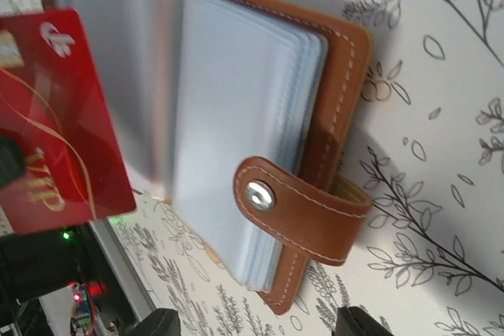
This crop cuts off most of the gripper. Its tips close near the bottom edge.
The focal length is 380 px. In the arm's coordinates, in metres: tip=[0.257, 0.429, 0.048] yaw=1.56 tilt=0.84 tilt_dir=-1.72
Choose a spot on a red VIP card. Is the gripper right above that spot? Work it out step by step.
Red VIP card: at (6, 65)
Going straight down, the gripper lands at: (353, 272)
Error right in the image ≈ -0.101 m
Error up in the image ≈ 0.065 m
Image right, in the arm's axes = (cos(yaw), sin(yaw)) = (cos(1.56), sin(1.56)) = (0.011, 1.000)
Image up, in the arm's axes = (-sin(yaw), cos(yaw)) = (-1.000, 0.011)
Move = error right × image right + error up × image up = -0.101 × (0.011, 1.000) + 0.065 × (-1.000, 0.011) = (-0.066, -0.100) m
Target = tip + move = (0.257, 0.429) + (-0.066, -0.100) = (0.191, 0.329) m
Length of the move = √((-0.066)² + (-0.100)²) = 0.120 m
Lined up (within 0.02 m)? 0.120 ≥ 0.02, so no
